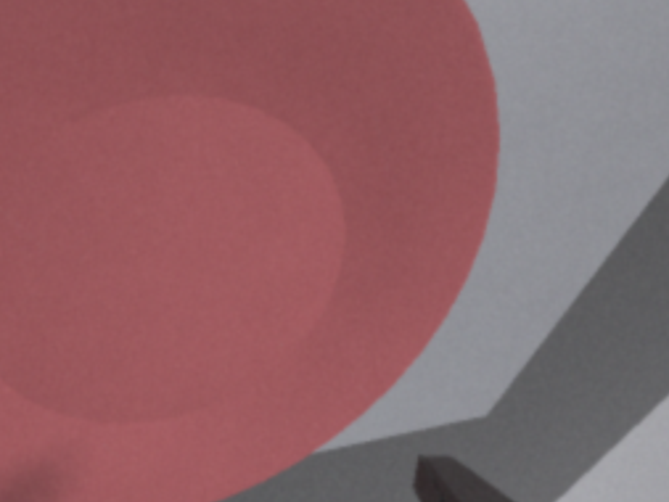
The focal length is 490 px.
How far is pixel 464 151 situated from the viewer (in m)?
0.18

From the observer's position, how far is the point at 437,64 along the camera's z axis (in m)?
0.16

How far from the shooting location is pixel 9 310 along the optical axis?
0.456 ft

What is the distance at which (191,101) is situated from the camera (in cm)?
14.0

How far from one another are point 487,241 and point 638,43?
0.09 metres

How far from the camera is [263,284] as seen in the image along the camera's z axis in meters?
0.19

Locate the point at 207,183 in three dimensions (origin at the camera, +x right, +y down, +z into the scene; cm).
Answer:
(-4.1, -2.0, 15.6)

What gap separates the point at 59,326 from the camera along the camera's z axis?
0.497 feet

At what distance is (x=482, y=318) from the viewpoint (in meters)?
0.29

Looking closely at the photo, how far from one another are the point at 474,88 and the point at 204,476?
0.633ft

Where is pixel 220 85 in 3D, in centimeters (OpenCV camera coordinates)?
(-3.3, -4.5, 14.2)

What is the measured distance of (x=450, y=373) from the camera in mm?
316
